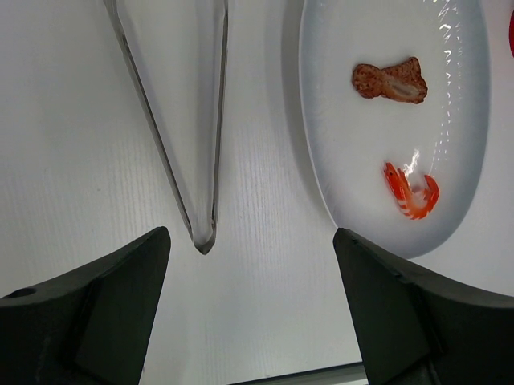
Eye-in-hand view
jaw tip to the orange shrimp distance (mm): 245
jaw tip to the white oval plate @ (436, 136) distance (mm): 281
